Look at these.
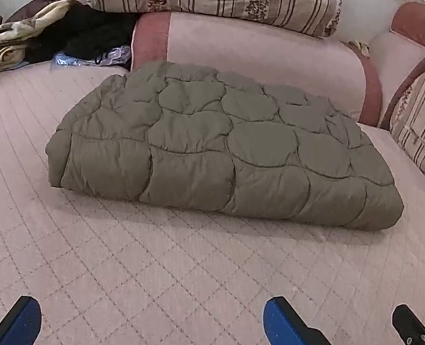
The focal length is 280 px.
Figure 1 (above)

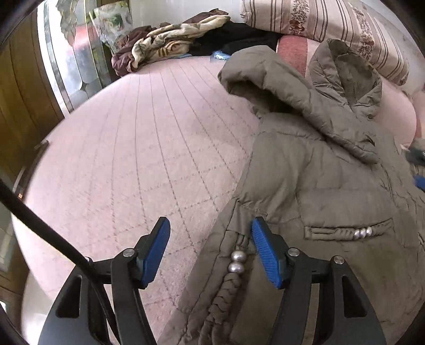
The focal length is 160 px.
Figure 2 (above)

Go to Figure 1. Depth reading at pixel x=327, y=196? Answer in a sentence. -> I'd estimate 342 millimeters.
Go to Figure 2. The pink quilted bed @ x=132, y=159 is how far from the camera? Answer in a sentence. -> The camera is 196 millimeters from the pink quilted bed @ x=132, y=159.
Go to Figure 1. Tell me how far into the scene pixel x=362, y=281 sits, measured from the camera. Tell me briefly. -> Approximately 325 millimeters.
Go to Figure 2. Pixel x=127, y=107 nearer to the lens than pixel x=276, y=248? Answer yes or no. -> No
